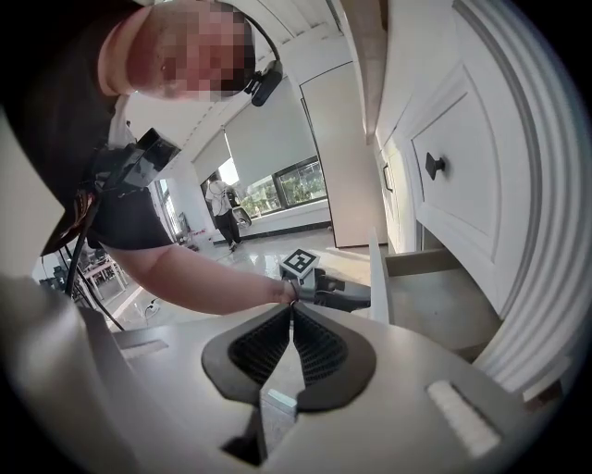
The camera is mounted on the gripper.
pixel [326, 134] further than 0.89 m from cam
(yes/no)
Yes.
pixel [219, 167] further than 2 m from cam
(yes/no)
Yes.
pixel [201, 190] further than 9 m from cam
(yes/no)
No.
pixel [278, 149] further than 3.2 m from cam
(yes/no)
No.
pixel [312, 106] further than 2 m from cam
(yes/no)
No.
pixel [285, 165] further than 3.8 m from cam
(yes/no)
No.
